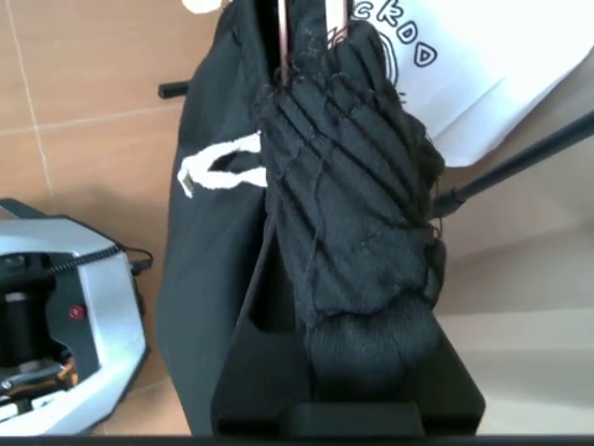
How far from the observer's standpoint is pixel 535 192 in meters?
0.67

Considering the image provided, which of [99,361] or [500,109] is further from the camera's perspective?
[99,361]

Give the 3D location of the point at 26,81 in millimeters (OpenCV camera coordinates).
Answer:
(-837, -439, 1206)

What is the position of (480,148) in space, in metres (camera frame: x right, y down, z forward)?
(0.276, -0.113, 0.604)

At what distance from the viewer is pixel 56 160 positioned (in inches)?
46.19

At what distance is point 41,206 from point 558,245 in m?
1.26

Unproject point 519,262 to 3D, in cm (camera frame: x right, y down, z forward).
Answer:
(42.1, 7.4, 76.1)

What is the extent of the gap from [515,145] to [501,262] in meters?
0.25

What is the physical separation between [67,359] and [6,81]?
2.914 ft

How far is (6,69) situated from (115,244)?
2.467ft

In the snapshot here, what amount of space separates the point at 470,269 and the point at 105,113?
115.3 cm

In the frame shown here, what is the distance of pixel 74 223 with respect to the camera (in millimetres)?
913

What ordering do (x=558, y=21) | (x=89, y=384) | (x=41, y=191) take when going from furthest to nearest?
1. (x=41, y=191)
2. (x=89, y=384)
3. (x=558, y=21)

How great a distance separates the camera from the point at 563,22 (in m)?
0.48

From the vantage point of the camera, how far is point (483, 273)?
864 millimetres

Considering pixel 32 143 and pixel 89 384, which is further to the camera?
pixel 32 143

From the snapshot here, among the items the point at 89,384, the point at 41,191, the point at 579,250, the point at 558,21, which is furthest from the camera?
the point at 41,191

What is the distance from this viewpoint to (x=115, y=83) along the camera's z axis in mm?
1291

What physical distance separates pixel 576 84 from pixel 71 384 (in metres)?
1.06

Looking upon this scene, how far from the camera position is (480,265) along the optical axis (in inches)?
34.00

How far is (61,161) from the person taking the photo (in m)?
1.18

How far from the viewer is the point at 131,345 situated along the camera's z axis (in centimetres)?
88.0
